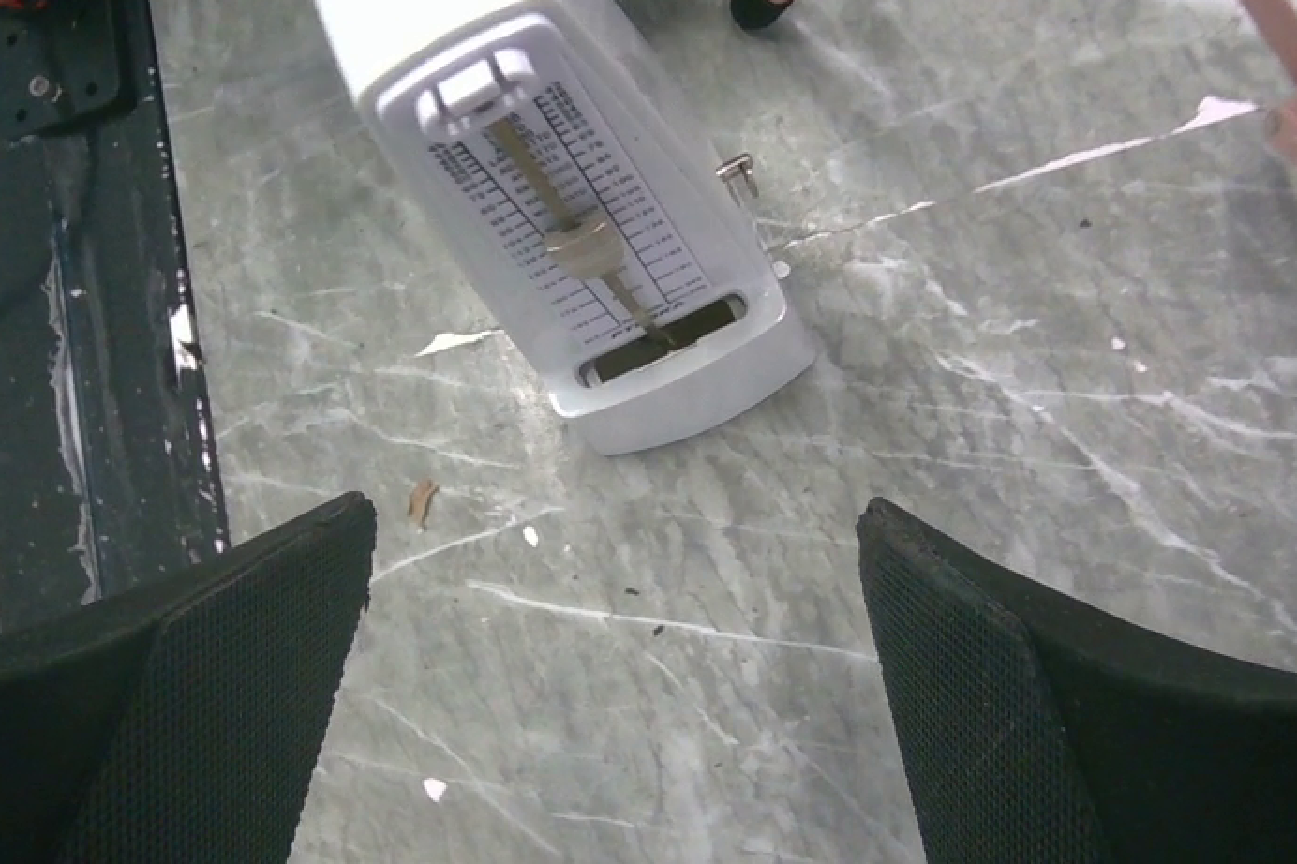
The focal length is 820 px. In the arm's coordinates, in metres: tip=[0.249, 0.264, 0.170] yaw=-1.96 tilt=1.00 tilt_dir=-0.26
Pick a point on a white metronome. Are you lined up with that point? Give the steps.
White metronome: at (548, 150)
Where the gripper would land if it went straight down: (721, 510)
Gap right in the picture ~ -0.011 m
Gap up in the picture ~ 0.069 m
Picture right, in the arm's axes = (cos(yaw), sin(yaw)) = (cos(-1.96), sin(-1.96)) = (-0.379, -0.925)
Picture up, in the arm's axes = (-sin(yaw), cos(yaw)) = (0.925, -0.379)
Move = gap right * picture right + gap up * picture up = -0.011 * (-0.379, -0.925) + 0.069 * (0.925, -0.379) = (0.068, -0.016) m
New position = tip + move = (0.249, 0.264) + (0.068, -0.016) = (0.317, 0.248) m
Distance to move = sqrt(0.068**2 + (-0.016)**2) = 0.070 m
Lined up (within 0.02 m)? 0.070 >= 0.02, so no
